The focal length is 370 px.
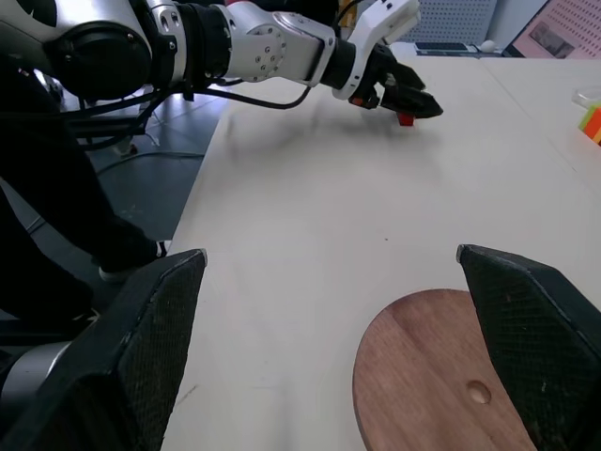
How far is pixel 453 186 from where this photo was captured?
0.36 m

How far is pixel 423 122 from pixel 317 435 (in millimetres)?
378

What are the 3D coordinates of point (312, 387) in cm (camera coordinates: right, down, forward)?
(1.0, 9.7, 22.1)

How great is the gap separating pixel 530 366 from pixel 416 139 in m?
0.39

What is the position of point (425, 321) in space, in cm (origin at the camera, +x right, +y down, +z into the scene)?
(8.5, 6.3, 24.2)

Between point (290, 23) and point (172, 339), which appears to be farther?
point (290, 23)

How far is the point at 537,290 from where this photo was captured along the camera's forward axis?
7.0 cm

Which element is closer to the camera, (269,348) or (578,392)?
(578,392)

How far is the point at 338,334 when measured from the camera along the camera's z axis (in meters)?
0.25

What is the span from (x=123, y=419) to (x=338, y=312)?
0.21 meters

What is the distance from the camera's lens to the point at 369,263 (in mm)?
290

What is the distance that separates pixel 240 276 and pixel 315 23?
259mm

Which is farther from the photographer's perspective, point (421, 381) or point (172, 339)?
point (421, 381)

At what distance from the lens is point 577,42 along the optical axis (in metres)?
0.86

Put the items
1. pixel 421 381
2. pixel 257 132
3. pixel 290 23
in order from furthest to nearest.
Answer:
pixel 257 132, pixel 290 23, pixel 421 381

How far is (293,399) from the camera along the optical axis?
21.6 cm

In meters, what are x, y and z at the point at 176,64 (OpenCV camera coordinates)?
(-0.100, -0.133, 0.306)

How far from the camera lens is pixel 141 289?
72 millimetres

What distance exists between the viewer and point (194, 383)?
221 mm

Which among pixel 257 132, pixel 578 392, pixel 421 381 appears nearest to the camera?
pixel 578 392

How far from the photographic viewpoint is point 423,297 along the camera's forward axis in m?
0.26

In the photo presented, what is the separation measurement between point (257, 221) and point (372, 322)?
5.29 inches

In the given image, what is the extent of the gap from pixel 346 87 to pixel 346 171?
97mm
